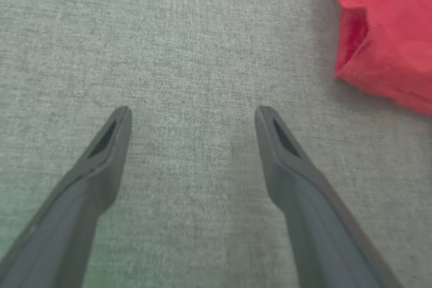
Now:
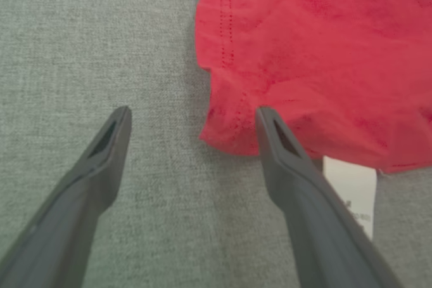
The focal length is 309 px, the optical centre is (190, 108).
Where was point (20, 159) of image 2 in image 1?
[169, 67]
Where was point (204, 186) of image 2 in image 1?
[334, 122]
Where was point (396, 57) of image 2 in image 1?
out of view
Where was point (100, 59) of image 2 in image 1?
out of view
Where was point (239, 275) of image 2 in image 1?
[366, 206]
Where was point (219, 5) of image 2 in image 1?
out of view
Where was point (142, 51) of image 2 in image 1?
out of view
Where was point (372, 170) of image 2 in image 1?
out of view
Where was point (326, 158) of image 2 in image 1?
out of view
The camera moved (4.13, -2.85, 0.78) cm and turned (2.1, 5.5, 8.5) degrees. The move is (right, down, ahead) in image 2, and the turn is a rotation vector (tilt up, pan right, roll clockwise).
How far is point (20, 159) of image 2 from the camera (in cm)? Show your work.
Same point in image 1: (169, 67)
Lens distortion: small
Corrected for the turn = (169, 67) rotated by (-2.1, -5.5, -8.5) degrees = (134, 84)
Shift in x = 134 − 20 = 114 px
Pixels from centre = 134 − 190 = -56 px
Depth = (focal length × move right − pixels from centre × move ahead) / shift = (309 × 4.13 − (-56) × 0.78) / 114 = (1276.17 − (-43.68)) / 114 = 1319.85 / 114 = 11.6 cm
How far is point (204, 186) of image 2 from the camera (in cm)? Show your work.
Same point in image 1: (334, 122)
Lens distortion: small
Corrected for the turn = (334, 122) rotated by (-2.1, -5.5, -8.5) degrees = (301, 114)
Shift in x = 301 − 204 = 97 px
Pixels from centre = 301 − 190 = 111 px
Depth = (focal length × move right − pixels from centre × move ahead) / shift = (309 × 4.13 − 111 × 0.78) / 97 = (1276.17 − 86.58) / 97 = 1189.59 / 97 = 12.3 cm
